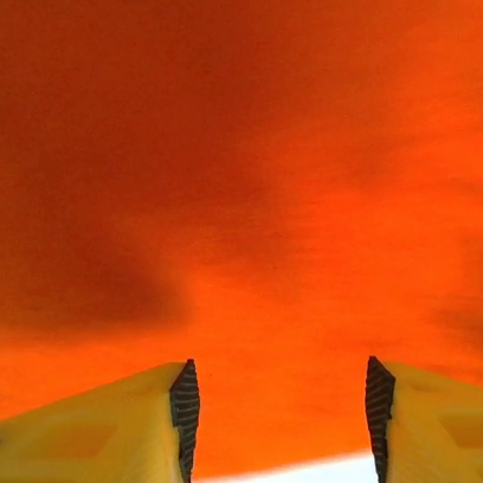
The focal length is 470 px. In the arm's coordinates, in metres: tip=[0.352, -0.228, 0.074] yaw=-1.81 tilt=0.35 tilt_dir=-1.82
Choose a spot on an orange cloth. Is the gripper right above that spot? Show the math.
Orange cloth: pixel (271, 156)
Where the gripper would land: (230, 281)
Error right in the image ≈ 0.014 m
Error up in the image ≈ 0.033 m
Image right, in the arm's axes = (cos(yaw), sin(yaw)) = (cos(-1.81), sin(-1.81)) = (-0.237, -0.972)
Image up, in the arm's axes = (-sin(yaw), cos(yaw)) = (0.972, -0.237)
Move = error right * image right + error up * image up = 0.014 * (-0.237, -0.972) + 0.033 * (0.972, -0.237) = (0.029, -0.021) m
Goal = tip + move = (0.352, -0.228) + (0.029, -0.021) = (0.381, -0.249) m
Distance to move = sqrt(0.029^2 + (-0.021)^2) = 0.036 m
Lined up (within 0.02 m)? 0.036 >= 0.02, so no
